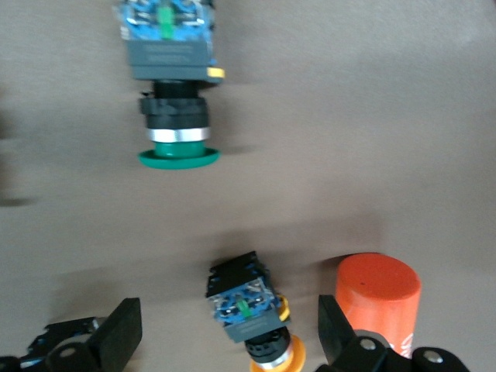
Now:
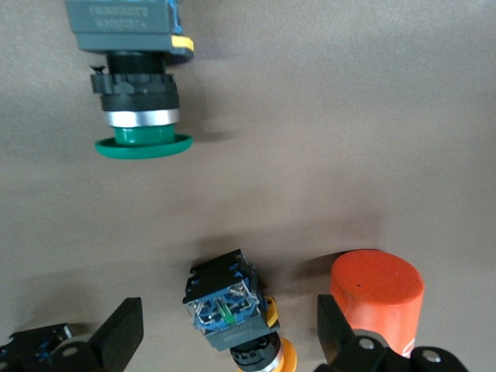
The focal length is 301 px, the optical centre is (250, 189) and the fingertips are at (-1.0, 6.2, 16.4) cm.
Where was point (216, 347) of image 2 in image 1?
[233, 339]
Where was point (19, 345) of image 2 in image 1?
[54, 335]
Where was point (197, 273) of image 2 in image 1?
[216, 272]
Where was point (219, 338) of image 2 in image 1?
[236, 330]
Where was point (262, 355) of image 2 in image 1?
[274, 347]
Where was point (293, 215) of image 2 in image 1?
[303, 220]
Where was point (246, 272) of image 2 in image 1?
[261, 271]
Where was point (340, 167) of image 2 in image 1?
[346, 177]
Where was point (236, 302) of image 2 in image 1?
[252, 297]
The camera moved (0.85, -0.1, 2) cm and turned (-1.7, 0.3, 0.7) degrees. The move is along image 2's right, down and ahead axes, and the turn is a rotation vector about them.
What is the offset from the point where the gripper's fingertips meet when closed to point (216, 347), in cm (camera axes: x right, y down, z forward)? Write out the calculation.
Match in image 1: (233, 339)
Lens distortion: small
With the camera's turn undone = (233, 339) rotated by (1.7, -0.3, -0.7) degrees = (233, 328)
Disparity in y = 328 - 347 = -19 px
Pixels from centre = 328 - 189 = 139 px
Depth = (focal length * move down - pixels from centre * move ahead) / disparity = (301 * (-0.1) - 139 * 2) / (-19) = (-30.1 - 278) / (-19) = -308.1 / (-19) = 16.2 cm
Right of the camera = (x - centre x) * depth / focal length = (216 - 250) * 16.2 / 301 = -1.8 cm
Down from the camera = (y - centre y) * depth / focal length = (347 - 189) * 16.2 / 301 = 8.5 cm
From the fingertips = (right, down, depth) - fingertips = (-1.8, 8.5, 16.2) - (-1.0, 6.2, 16.4) = (-0.8, 2.3, -0.2) cm
Between the fingers? no
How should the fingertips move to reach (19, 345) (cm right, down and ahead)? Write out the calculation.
Match in image 1: (54, 335)
Lens distortion: small
With the camera's turn undone = (54, 335) rotated by (1.7, -0.3, -0.7) degrees = (56, 327)
Disparity in x = 56 - 19 = 37 px
Pixels from centre = 56 - 250 = -194 px
Depth = (focal length * move right - pixels from centre * move ahead) / disparity = (301 * 0.85 - (-194) * 2) / 37 = (255.85 - (-388)) / 37 = 643.85 / 37 = 17.4 cm
Right of the camera = (x - centre x) * depth / focal length = (19 - 250) * 17.4 / 301 = -13.4 cm
Down from the camera = (y - centre y) * depth / focal length = (345 - 189) * 17.4 / 301 = 9.0 cm
From the fingertips = (right, down, depth) - fingertips = (-13.4, 9.0, 17.4) - (-1.0, 6.2, 16.4) = (-12.4, 2.8, 1.0) cm
Between the fingers? no
